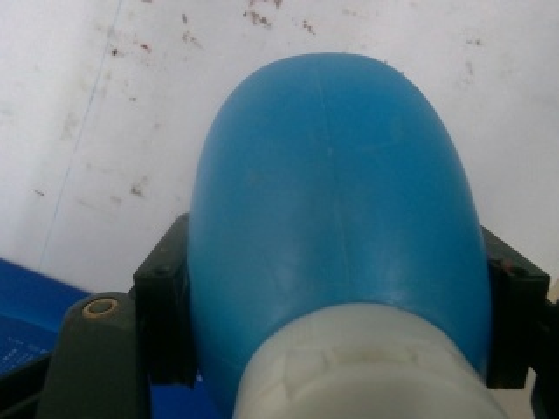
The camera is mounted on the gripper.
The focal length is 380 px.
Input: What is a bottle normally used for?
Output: It is normally used for holding and pouring liquids.
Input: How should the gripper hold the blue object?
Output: Gently, by both sides, without squeezing hard.
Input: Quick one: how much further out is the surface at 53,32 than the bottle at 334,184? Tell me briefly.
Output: Roughly 0.131 m.
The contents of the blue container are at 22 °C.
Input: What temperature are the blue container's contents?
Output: 22 °C
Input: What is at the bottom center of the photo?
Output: It is a white plastic cap.
